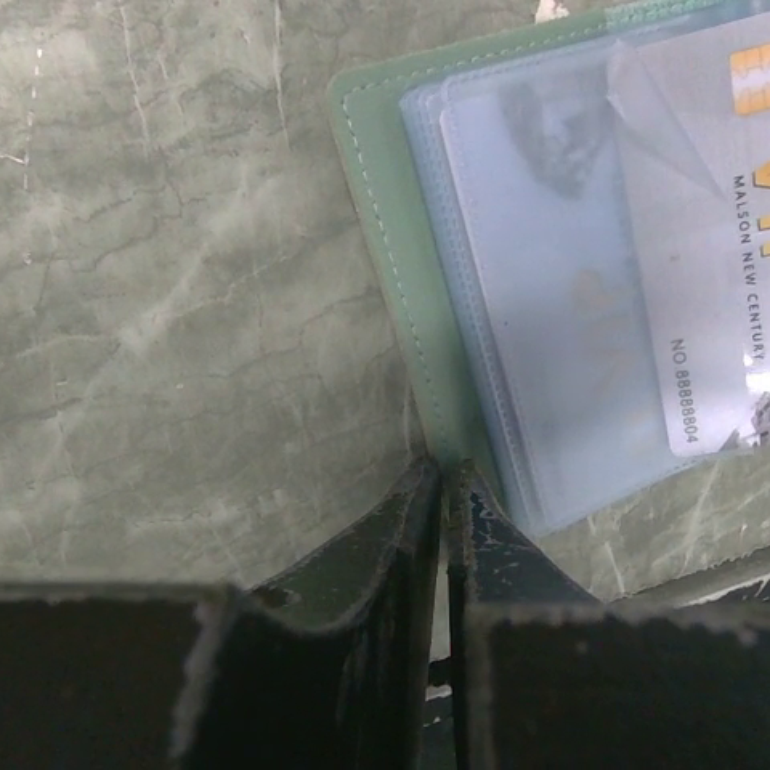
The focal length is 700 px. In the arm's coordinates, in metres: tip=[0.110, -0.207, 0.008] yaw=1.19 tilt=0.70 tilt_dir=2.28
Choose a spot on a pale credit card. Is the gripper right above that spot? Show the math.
Pale credit card: at (761, 103)
Where the gripper would land: (439, 464)
Gap right in the image ~ 0.059 m
Gap up in the image ~ 0.074 m
Image right, in the arm's axes = (cos(yaw), sin(yaw)) = (cos(1.19), sin(1.19)) = (0.372, 0.928)
Image up, in the arm's axes = (-sin(yaw), cos(yaw)) = (-0.928, 0.372)
Move = gap right * image right + gap up * image up = 0.059 * (0.372, 0.928) + 0.074 * (-0.928, 0.372) = (-0.047, 0.082) m
New position = tip + move = (0.110, -0.207) + (-0.047, 0.082) = (0.063, -0.125) m
Distance to move = sqrt((-0.047)**2 + 0.082**2) = 0.095 m
Lined up (within 0.02 m)? 0.095 >= 0.02, so no
